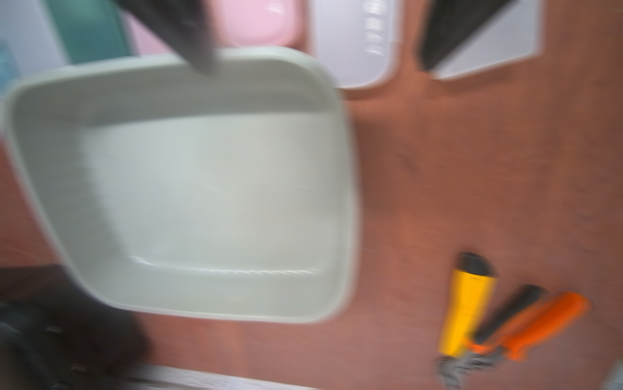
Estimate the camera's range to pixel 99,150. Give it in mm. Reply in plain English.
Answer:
The depth is 266mm.
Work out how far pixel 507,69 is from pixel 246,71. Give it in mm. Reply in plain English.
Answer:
I'd say 235mm.
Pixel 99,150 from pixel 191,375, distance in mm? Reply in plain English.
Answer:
Estimated: 402mm.
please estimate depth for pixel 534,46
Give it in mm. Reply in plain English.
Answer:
It's 173mm away.
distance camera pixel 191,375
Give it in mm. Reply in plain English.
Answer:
It's roughly 411mm from the lens.
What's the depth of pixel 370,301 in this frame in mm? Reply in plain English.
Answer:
301mm.
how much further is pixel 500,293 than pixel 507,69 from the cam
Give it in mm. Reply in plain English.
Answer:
Approximately 72mm.
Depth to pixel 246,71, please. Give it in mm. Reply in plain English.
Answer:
The depth is 187mm.
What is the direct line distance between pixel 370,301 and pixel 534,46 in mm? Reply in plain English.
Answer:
~298mm
